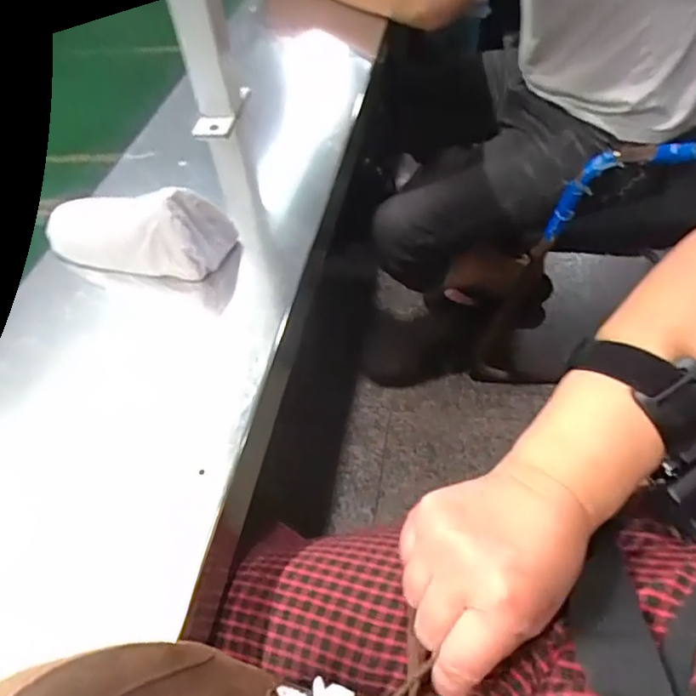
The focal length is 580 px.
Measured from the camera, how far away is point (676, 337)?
11.48 inches

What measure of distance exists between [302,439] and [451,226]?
2.185 feet

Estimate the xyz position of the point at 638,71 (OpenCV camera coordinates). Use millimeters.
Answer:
(408, -388, 816)

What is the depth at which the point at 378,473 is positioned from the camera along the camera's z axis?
1158mm

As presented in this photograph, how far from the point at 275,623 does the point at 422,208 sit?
770 millimetres

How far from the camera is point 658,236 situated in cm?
97.1

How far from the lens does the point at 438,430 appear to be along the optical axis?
120.4 cm

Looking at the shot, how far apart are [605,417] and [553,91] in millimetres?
861

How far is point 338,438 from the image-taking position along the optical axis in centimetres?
143.7

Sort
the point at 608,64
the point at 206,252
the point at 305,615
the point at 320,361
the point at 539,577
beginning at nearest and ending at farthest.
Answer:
the point at 539,577
the point at 305,615
the point at 206,252
the point at 608,64
the point at 320,361

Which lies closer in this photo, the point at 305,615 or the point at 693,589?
the point at 693,589

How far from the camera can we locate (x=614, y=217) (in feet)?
3.120

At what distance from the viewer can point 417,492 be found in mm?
1110

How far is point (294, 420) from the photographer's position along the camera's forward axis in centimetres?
140.0

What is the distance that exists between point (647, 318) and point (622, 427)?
63 millimetres

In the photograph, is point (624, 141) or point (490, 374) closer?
point (624, 141)

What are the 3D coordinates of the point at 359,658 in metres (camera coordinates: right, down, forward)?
(0.006, 0.171, 0.320)

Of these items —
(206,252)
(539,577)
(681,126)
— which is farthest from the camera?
(681,126)

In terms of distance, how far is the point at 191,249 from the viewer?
456mm

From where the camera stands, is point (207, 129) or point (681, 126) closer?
point (207, 129)

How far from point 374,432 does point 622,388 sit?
94.4 centimetres

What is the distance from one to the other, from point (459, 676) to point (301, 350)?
1142 millimetres

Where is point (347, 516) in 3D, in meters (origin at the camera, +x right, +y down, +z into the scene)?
(-0.001, 0.320, 1.101)
